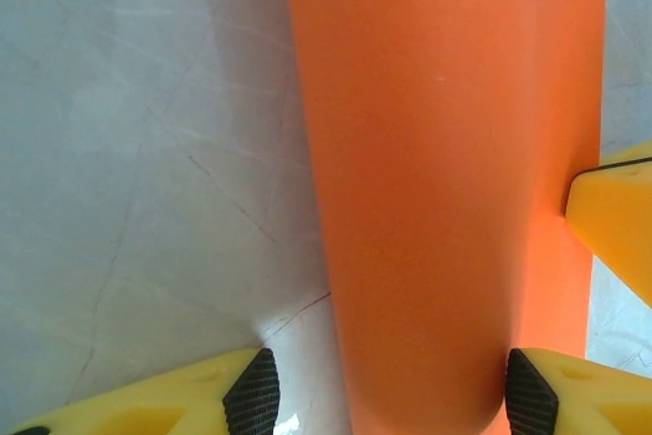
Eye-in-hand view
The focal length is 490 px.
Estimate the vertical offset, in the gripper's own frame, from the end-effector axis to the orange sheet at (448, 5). up 6.5 centimetres
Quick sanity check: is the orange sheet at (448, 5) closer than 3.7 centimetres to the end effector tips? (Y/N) N
